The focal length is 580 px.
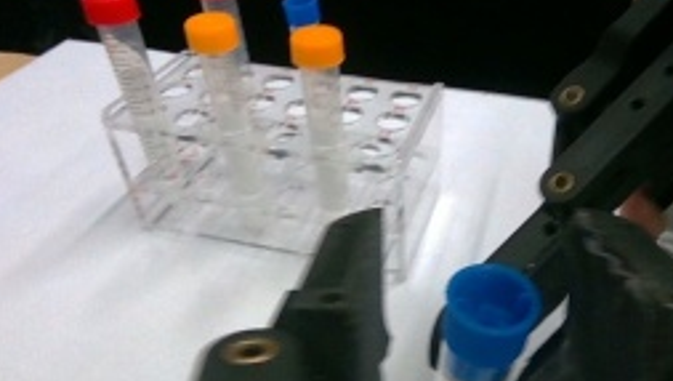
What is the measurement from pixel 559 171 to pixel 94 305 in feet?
0.824

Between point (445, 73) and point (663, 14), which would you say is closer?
point (663, 14)

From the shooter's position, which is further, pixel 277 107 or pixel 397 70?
pixel 397 70

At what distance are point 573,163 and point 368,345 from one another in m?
0.070

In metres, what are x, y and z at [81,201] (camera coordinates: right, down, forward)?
(-0.150, 0.007, 0.372)

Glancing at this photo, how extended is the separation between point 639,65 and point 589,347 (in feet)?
0.264

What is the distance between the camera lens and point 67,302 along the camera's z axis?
1.000 ft

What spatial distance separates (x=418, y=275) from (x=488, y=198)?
79 millimetres

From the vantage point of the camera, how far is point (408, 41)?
0.968m

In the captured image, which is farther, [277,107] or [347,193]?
[277,107]

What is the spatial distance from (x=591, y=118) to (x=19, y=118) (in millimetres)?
433

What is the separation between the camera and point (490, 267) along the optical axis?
0.344 ft

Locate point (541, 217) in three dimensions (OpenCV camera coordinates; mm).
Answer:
(46, 6, 124)

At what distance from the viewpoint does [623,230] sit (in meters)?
0.083

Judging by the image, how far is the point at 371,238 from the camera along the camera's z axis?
3.74 inches

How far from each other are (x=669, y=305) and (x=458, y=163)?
318 mm

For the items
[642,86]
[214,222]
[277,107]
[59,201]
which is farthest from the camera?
[59,201]

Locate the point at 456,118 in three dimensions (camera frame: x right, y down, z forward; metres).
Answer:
(0.089, -0.053, 0.425)

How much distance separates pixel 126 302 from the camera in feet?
0.989

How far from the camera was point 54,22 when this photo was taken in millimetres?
1412

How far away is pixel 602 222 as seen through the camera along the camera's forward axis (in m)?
0.086

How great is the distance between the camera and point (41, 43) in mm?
1434

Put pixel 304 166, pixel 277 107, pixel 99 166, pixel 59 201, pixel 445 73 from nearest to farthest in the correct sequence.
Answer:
pixel 304 166 < pixel 277 107 < pixel 59 201 < pixel 99 166 < pixel 445 73
